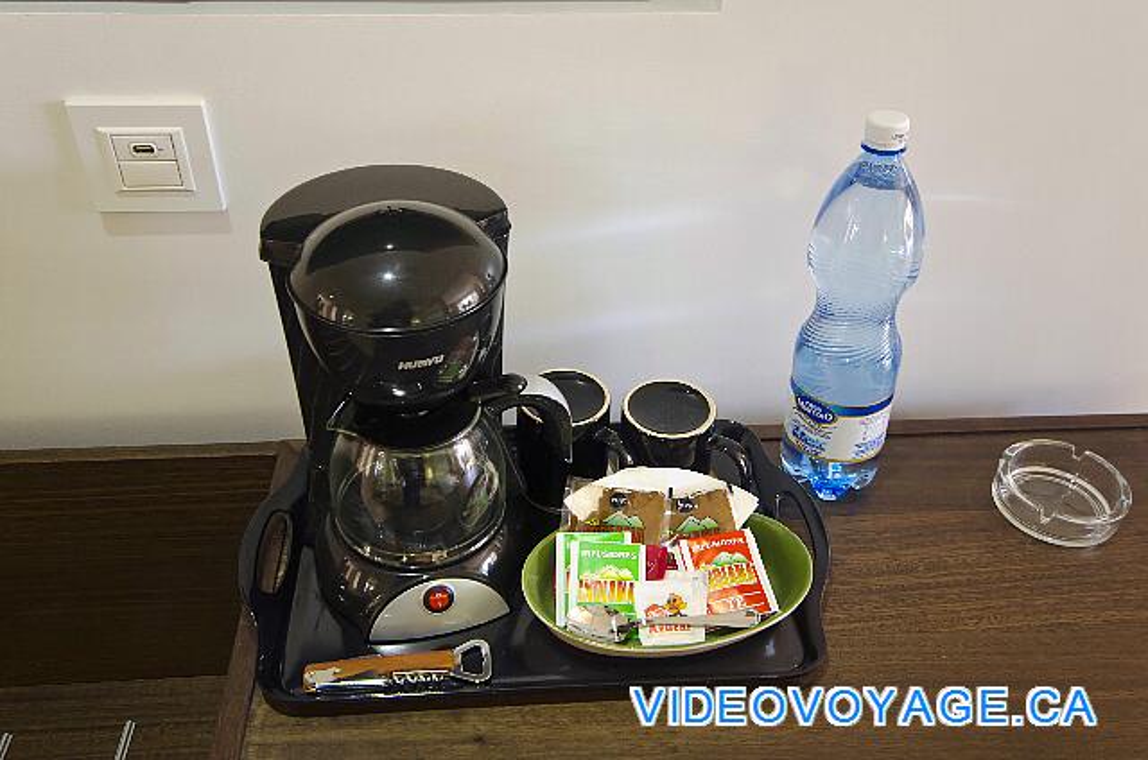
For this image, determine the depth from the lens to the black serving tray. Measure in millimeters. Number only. 1094
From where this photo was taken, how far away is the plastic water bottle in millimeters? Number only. 1238
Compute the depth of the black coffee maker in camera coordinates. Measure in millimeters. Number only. 984
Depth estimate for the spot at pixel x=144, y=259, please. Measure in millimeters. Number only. 1209
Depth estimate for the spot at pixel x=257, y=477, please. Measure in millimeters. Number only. 1291
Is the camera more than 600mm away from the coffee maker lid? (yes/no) yes
